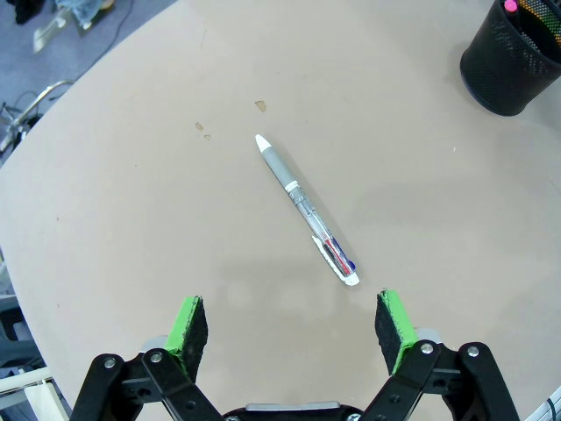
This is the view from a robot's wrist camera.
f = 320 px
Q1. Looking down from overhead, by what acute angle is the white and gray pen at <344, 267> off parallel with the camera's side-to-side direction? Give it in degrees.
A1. 57 degrees.

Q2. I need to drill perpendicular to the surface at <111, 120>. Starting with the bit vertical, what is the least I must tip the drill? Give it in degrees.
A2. 0 degrees.

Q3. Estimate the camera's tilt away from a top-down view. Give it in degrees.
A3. 11 degrees.

